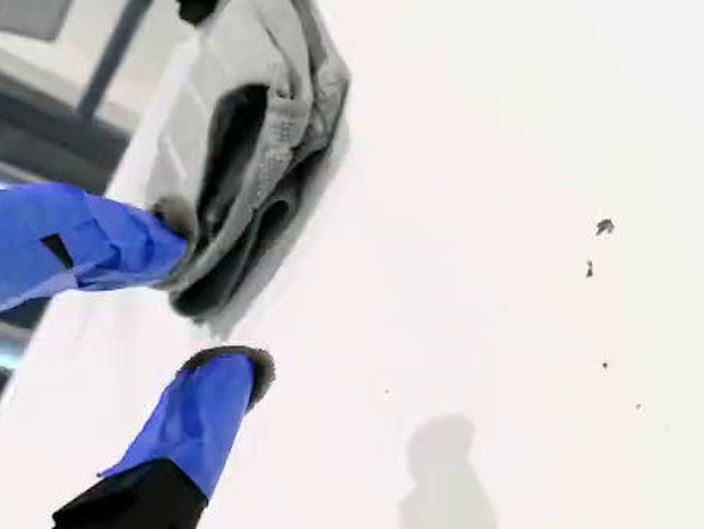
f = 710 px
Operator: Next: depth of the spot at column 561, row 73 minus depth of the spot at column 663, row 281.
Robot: ~44 millimetres
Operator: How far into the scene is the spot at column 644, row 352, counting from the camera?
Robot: ~133 millimetres
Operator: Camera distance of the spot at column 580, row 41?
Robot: ~177 millimetres
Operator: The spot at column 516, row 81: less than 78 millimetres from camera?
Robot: no
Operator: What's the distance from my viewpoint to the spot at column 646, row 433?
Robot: ~128 millimetres
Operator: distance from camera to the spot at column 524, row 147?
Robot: ~178 millimetres
